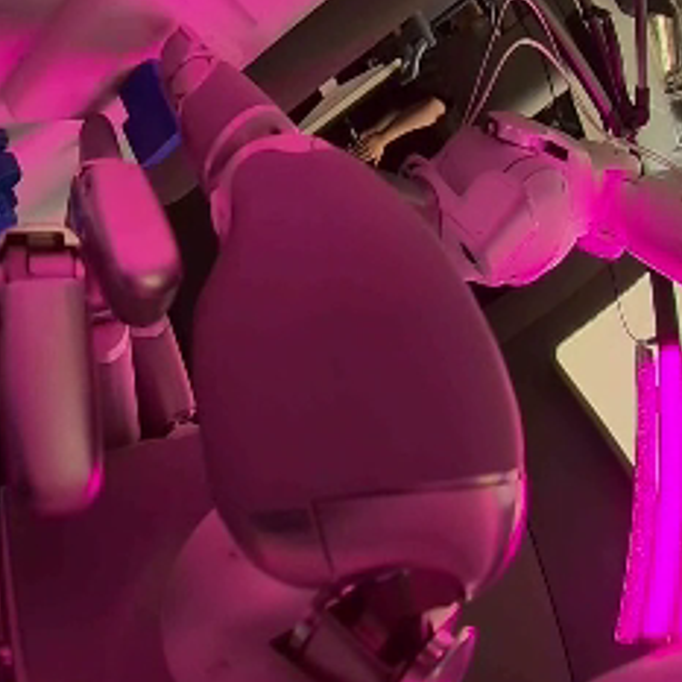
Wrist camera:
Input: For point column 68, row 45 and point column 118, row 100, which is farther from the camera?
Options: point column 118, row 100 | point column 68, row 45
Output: point column 118, row 100
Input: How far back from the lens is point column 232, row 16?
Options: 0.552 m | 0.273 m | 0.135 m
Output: 0.135 m
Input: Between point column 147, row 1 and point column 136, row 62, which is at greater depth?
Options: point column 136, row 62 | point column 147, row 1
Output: point column 136, row 62
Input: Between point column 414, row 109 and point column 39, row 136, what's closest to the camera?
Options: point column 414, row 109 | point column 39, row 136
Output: point column 39, row 136
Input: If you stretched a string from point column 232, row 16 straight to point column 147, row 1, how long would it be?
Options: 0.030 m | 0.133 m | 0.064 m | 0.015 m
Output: 0.064 m
